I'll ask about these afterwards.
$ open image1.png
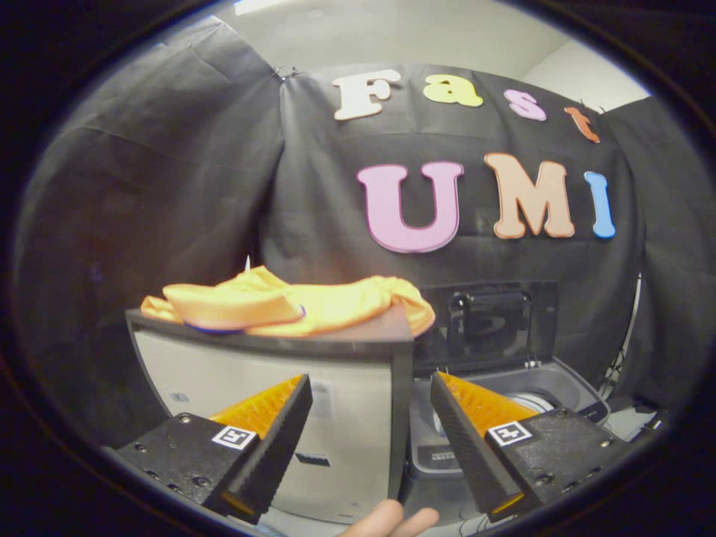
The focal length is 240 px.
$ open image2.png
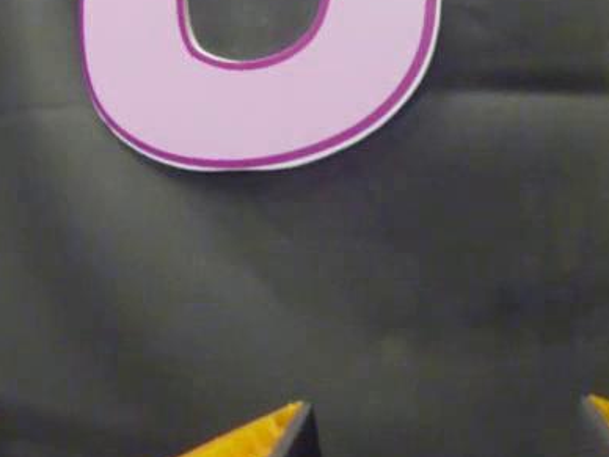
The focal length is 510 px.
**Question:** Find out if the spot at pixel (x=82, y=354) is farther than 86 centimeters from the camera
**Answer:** no

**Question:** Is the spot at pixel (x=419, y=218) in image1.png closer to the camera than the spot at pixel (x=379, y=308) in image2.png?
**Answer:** no

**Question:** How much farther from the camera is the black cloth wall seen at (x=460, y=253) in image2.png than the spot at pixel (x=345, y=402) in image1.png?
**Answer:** 9.9 centimeters

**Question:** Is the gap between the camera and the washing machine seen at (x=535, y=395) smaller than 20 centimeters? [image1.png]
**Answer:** no

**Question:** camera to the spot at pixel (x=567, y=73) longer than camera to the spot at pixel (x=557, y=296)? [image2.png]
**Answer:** no

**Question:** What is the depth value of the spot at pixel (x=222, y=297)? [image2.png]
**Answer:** about 34.4 centimeters

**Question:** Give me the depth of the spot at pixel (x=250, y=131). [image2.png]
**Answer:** about 30.3 centimeters

